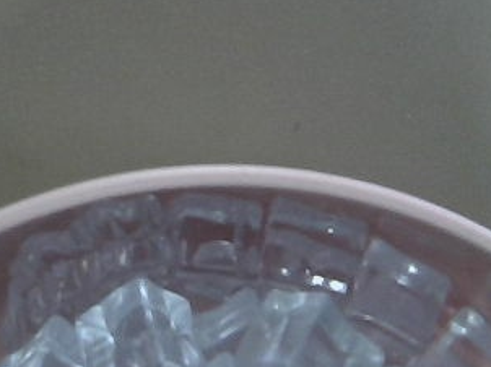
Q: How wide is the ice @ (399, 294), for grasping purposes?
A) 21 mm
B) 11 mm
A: A
